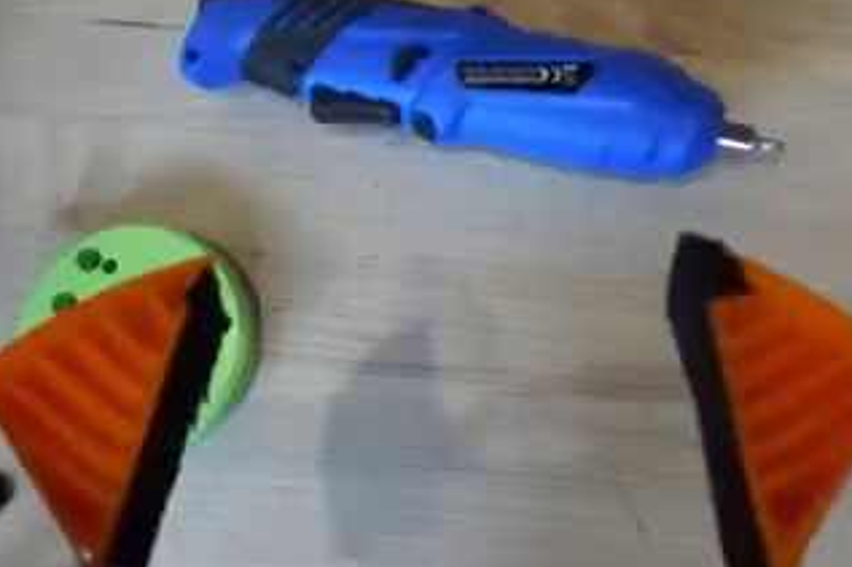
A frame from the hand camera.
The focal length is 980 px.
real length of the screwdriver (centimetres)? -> roughly 22.4 cm
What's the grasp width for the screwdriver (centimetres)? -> roughly 5.2 cm
